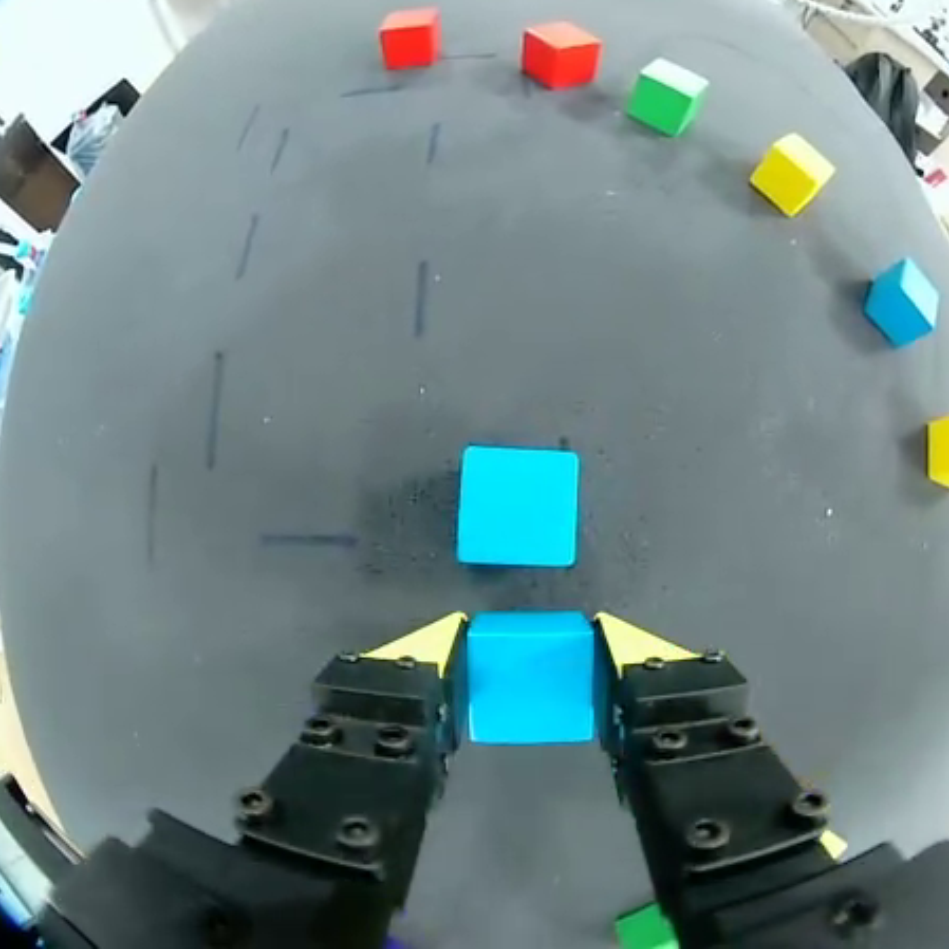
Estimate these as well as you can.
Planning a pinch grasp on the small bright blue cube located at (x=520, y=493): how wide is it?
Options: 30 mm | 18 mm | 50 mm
30 mm

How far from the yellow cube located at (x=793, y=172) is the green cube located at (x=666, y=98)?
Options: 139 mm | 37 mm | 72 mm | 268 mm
72 mm

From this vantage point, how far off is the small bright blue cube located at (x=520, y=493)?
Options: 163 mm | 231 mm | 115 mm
115 mm

